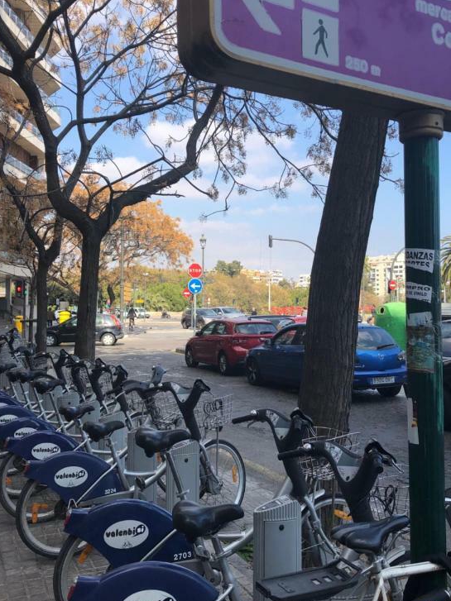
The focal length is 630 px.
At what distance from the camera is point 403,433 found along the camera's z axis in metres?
8.82

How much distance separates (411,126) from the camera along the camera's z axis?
2365 mm

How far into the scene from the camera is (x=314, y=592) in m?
2.10

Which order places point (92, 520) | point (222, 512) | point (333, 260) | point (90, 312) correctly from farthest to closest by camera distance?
1. point (90, 312)
2. point (333, 260)
3. point (92, 520)
4. point (222, 512)

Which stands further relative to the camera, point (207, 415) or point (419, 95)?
point (207, 415)

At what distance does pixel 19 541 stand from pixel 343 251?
3.29m

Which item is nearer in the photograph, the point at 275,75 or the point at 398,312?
the point at 275,75

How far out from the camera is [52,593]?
157 inches

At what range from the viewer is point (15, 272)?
144 ft

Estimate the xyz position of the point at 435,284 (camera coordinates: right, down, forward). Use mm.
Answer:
(796, -59, 2342)

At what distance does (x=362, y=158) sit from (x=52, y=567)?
11.4ft

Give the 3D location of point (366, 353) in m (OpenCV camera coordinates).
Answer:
(2.63, 0.99, 11.61)

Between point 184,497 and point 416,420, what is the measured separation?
1.64 m

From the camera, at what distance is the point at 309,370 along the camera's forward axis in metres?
4.23

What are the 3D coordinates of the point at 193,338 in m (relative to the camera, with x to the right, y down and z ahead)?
(-0.93, 1.10, 18.16)

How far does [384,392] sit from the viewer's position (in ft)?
40.2

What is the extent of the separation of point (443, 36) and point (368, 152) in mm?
1740

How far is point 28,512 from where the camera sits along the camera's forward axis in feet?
15.0

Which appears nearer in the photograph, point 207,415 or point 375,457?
point 375,457

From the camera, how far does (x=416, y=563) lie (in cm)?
232

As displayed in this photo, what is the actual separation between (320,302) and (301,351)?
823 centimetres

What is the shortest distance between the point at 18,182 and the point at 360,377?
13.1 m

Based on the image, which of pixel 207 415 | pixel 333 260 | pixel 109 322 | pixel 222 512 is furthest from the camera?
pixel 109 322
